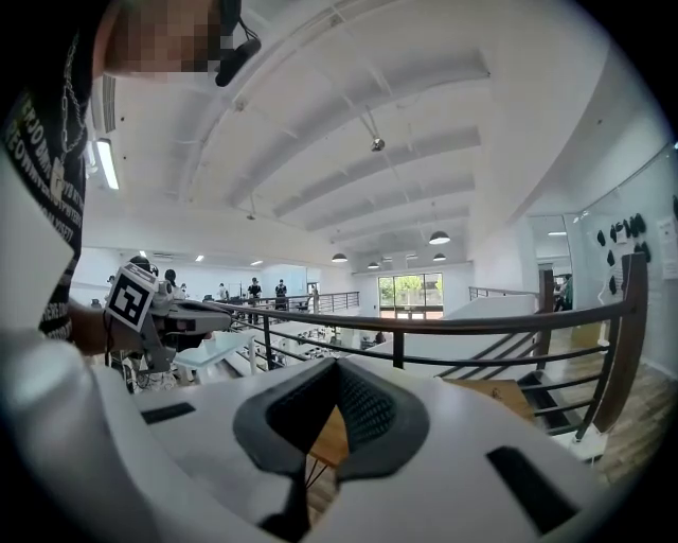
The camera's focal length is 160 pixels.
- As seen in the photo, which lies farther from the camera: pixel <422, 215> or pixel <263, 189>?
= pixel <422, 215>
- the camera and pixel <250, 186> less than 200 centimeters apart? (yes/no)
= No.
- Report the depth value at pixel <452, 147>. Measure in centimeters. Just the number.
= 209
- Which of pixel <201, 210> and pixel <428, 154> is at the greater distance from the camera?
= pixel <201, 210>
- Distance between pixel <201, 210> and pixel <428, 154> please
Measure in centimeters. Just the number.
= 547
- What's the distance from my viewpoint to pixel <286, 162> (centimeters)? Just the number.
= 239
